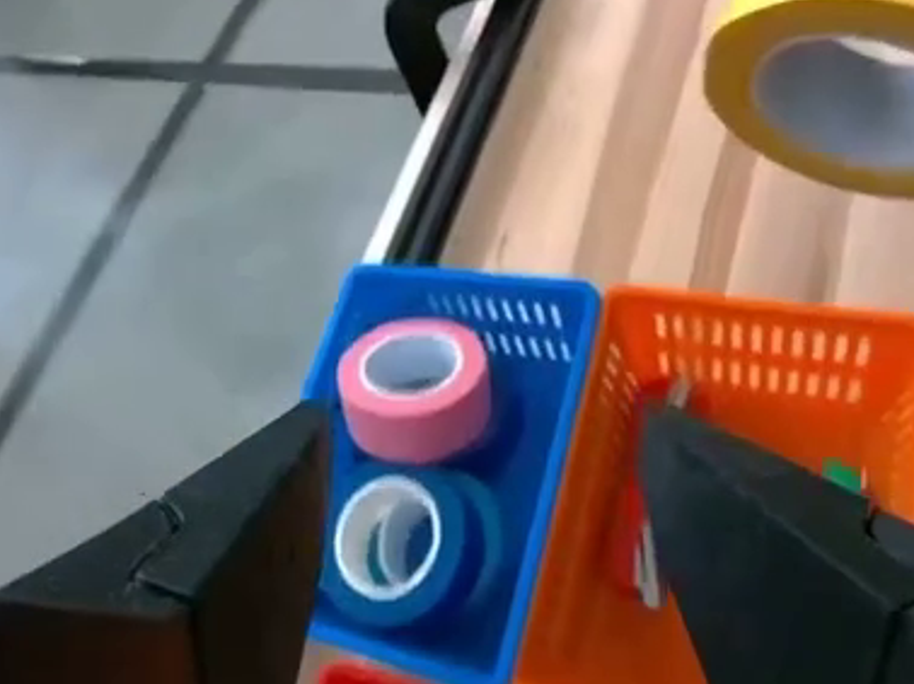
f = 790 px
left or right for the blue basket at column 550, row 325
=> right
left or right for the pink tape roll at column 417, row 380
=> left
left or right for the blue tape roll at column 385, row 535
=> left
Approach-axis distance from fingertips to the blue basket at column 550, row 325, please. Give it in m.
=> 0.211 m
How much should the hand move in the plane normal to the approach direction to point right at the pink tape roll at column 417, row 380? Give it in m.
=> left: 0.013 m, down: 0.081 m
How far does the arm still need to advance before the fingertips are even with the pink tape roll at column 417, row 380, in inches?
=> 8.0 in
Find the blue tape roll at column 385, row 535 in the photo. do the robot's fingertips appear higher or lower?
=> higher
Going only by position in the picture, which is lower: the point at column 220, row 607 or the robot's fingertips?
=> the point at column 220, row 607
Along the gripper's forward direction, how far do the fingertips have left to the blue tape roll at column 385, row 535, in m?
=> 0.151 m
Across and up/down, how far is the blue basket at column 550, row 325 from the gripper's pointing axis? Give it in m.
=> right: 0.043 m, down: 0.059 m
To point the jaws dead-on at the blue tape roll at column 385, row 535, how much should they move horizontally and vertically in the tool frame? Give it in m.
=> left: 0.024 m, down: 0.121 m
